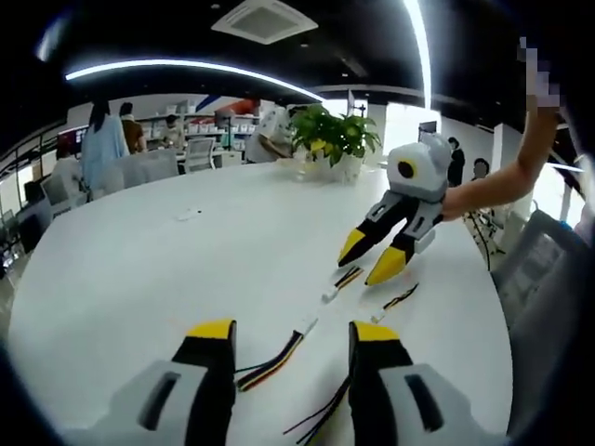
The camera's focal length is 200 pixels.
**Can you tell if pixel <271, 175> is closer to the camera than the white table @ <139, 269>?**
no

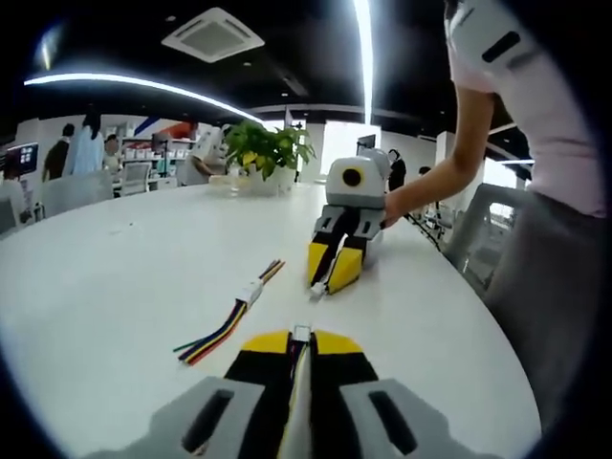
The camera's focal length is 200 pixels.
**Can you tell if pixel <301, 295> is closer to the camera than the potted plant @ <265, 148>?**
yes

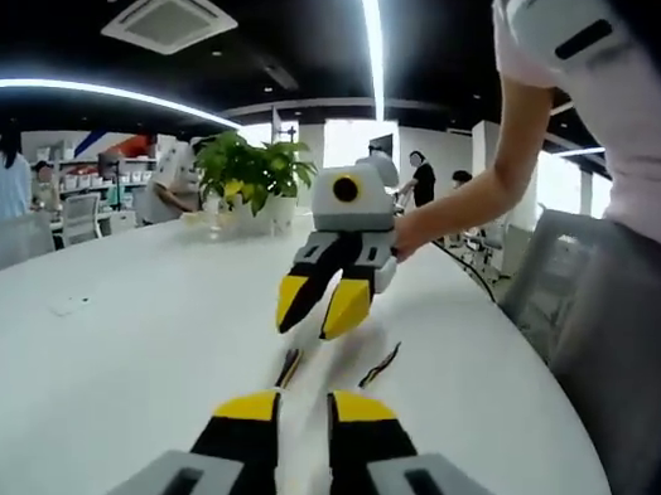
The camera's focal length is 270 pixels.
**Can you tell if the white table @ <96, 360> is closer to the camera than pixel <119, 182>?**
yes

